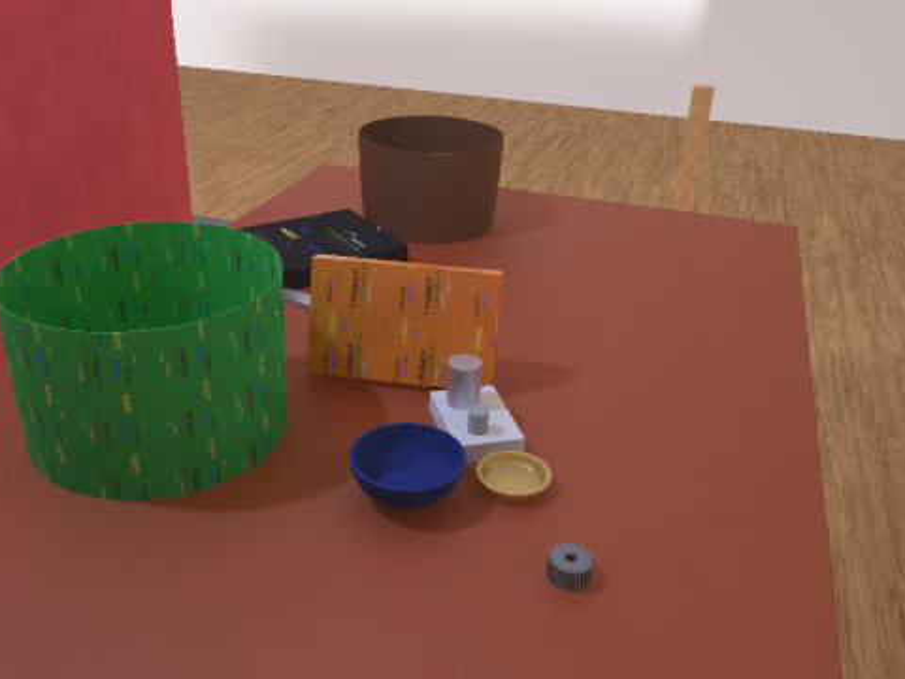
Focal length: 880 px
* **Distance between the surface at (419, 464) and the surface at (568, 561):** 14.8 cm
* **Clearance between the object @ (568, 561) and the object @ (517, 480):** 6.0 cm
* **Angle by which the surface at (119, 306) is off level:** 90°
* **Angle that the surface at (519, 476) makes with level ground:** 2°
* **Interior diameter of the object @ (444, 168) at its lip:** 18.6 cm
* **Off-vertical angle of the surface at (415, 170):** 2°
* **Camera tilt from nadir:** 62°
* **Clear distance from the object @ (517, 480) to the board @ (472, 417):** 0.5 cm
